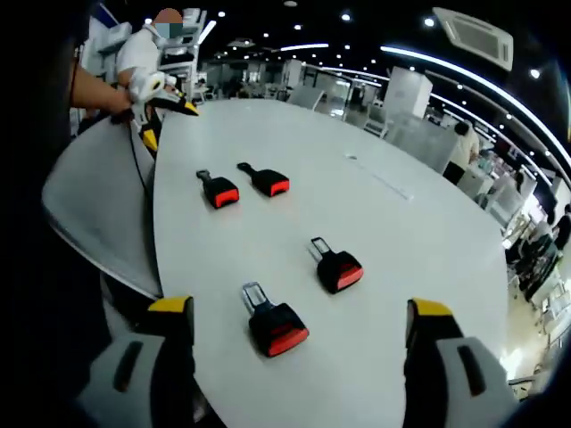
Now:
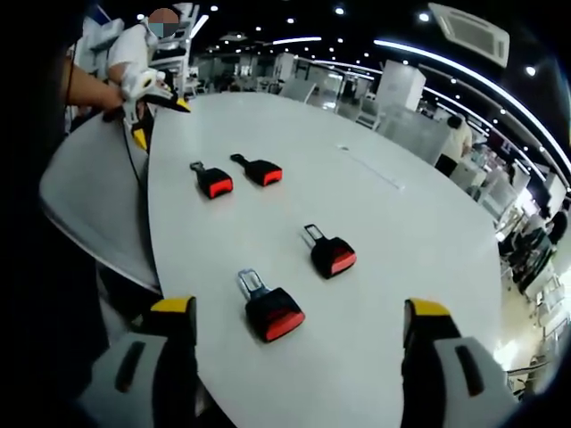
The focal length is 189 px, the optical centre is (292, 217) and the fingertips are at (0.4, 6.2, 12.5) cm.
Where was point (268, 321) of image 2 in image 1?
[272, 336]
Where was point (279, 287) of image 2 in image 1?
[284, 302]
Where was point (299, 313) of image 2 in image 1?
[303, 330]
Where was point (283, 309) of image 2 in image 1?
[287, 325]
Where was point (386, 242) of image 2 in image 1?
[394, 255]
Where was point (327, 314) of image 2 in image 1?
[332, 330]
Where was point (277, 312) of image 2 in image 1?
[280, 328]
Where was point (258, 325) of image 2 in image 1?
[261, 340]
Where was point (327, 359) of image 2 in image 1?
[331, 375]
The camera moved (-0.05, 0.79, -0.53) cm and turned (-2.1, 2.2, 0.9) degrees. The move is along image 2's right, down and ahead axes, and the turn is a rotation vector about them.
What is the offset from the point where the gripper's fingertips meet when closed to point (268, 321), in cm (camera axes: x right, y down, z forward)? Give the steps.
In image 1: (272, 336)
Lens distortion: too large to triangulate
Estimated depth ≈ 16.1 cm
Right of the camera ≈ -2.2 cm
Down from the camera ≈ 9.9 cm
From the fingertips = (right, down, depth) - fingertips = (-2.2, 9.9, 16.1) - (0.4, 6.2, 12.5) = (-2.6, 3.7, 3.6) cm
Would closing now pinch that exact spot? no
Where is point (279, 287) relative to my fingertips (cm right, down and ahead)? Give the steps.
In image 1: (284, 302)
Lens distortion: small
Corrected for the turn = (284, 302) rotated by (2.1, -2.2, -0.9) degrees = (278, 294)
Parallax in y = 294 - 287 = 7 px, too small to triangulate
Estimated depth ≈ 19.7 cm
Right of the camera ≈ -1.4 cm
Down from the camera ≈ 7.6 cm
From the fingertips = (right, down, depth) - fingertips = (-1.4, 7.6, 19.7) - (0.4, 6.2, 12.5) = (-1.8, 1.4, 7.2) cm
Would closing now pinch that exact spot? no
